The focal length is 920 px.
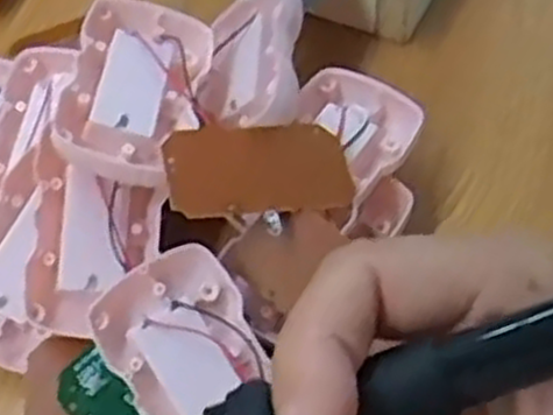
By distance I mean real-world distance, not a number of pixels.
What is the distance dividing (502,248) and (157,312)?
0.593ft

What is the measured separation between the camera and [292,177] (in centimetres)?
36.2

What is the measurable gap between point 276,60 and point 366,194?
68 mm

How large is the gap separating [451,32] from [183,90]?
175 millimetres

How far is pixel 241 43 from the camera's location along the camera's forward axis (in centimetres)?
41.2

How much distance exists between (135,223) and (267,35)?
0.101m

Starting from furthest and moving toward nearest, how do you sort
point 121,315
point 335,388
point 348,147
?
point 348,147, point 121,315, point 335,388

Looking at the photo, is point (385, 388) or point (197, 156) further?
point (197, 156)

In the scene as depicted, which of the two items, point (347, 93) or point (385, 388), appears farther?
point (347, 93)

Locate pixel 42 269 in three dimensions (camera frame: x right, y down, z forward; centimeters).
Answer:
(-9.1, 2.4, 35.7)

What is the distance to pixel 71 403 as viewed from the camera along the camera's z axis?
1.132 feet

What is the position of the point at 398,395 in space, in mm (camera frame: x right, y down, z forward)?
(23, 35, 174)

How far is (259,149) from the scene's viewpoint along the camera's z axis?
14.29 inches

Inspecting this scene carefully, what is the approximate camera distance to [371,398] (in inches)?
6.88

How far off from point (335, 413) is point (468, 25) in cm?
36.6

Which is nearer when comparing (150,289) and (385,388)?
(385,388)

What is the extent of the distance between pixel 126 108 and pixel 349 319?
207mm

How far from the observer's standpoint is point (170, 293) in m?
0.350

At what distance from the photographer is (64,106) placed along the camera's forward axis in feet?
1.159

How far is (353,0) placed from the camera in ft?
1.534

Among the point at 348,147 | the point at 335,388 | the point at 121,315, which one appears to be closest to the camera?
the point at 335,388

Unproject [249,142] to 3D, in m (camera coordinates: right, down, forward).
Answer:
(-0.011, -0.026, 0.364)

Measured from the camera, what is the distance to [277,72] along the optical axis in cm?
37.8
